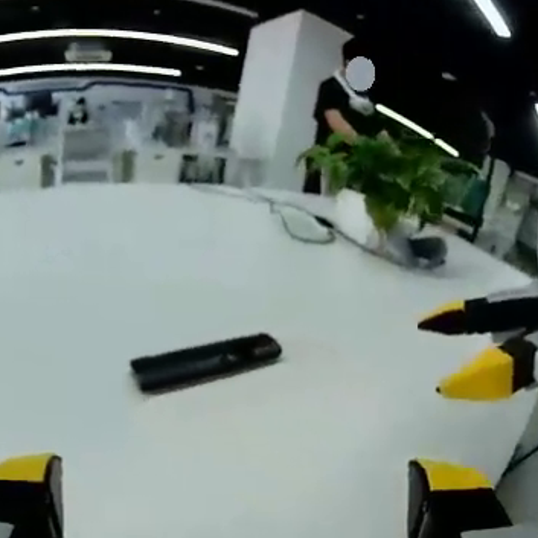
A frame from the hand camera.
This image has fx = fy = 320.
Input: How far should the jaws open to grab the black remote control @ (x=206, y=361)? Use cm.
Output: 3.5
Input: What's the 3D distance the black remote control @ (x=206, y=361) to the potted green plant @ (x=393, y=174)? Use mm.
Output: 598
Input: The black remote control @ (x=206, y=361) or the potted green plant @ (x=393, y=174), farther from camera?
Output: potted green plant
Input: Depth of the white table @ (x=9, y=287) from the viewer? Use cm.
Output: 36.0
